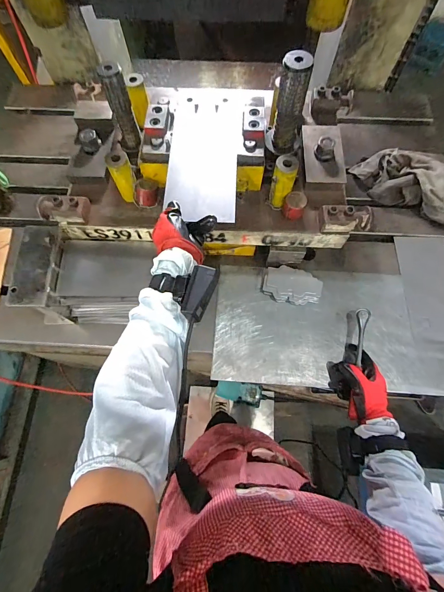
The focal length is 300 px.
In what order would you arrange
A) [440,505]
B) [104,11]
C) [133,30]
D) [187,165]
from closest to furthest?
[104,11] < [187,165] < [440,505] < [133,30]

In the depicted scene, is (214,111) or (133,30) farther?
(133,30)

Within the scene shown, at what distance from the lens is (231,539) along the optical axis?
9.29 inches

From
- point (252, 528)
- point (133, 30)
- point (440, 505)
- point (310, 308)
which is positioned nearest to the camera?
point (252, 528)

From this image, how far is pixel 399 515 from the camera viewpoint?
1.311 ft

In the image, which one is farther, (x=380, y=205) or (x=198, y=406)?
(x=198, y=406)

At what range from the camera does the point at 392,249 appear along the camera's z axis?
0.711 meters

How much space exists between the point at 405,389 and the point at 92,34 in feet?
3.910

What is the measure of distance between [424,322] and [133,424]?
2.104 feet

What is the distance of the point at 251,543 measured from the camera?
0.235 m

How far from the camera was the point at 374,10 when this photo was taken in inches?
28.57

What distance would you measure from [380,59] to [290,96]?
57.2 cm

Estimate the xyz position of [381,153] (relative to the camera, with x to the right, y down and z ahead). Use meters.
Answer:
(0.409, -0.365, 0.761)

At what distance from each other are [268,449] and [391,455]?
0.206 meters

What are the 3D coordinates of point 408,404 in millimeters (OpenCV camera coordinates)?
(1038, 604, 1651)

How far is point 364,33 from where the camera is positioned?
0.768 meters

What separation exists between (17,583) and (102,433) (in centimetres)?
177.1

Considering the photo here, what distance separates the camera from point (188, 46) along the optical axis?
6.134ft

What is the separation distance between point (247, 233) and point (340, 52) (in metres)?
0.651

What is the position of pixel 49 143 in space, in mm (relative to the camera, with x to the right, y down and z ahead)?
(-485, -429, 836)

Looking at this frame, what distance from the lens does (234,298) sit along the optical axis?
26.37 inches

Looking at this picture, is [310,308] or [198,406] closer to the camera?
[310,308]

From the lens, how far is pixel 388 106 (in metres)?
0.918
